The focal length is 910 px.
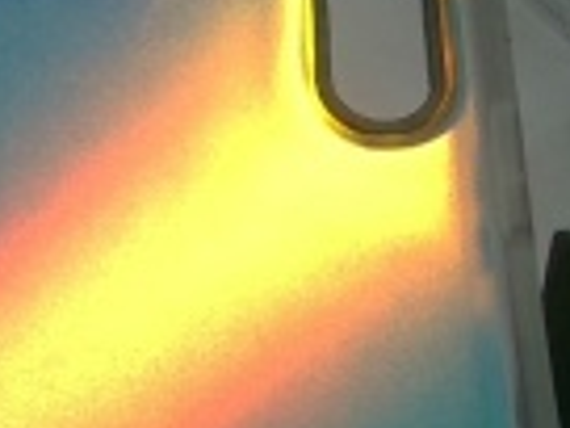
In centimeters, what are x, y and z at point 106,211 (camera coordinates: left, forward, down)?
(1.8, 9.0, 0.0)

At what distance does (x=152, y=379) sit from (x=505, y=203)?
0.040 metres

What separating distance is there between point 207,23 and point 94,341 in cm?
3.6

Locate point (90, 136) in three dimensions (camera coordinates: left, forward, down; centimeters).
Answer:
(2.0, 9.2, -0.8)

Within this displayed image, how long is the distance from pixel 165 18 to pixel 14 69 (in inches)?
0.67

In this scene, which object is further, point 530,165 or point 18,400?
point 530,165

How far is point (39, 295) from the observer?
3.39 inches

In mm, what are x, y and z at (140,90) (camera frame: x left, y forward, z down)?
(15, 95, -13)

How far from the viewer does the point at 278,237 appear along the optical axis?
0.303ft

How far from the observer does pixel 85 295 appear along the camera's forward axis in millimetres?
87

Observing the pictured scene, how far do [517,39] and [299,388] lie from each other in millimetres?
247

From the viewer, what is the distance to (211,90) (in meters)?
0.096

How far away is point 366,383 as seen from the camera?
89 millimetres

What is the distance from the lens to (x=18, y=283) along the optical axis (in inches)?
3.39

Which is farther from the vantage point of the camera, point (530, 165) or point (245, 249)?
point (530, 165)

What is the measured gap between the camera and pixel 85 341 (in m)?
0.086

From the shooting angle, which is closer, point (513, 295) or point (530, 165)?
point (513, 295)

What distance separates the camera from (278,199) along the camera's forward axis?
0.308 ft

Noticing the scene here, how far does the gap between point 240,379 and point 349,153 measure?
2.6cm

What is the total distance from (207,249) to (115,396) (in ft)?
0.056

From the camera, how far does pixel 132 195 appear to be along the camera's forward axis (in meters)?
0.091
